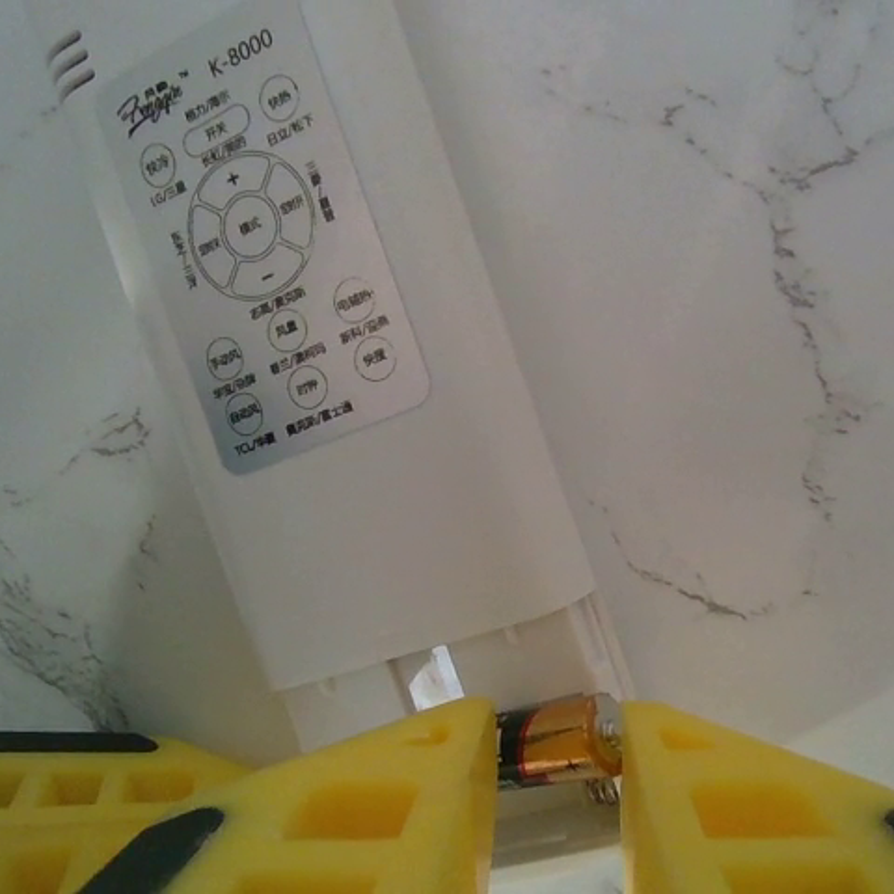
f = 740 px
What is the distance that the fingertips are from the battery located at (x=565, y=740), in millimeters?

3

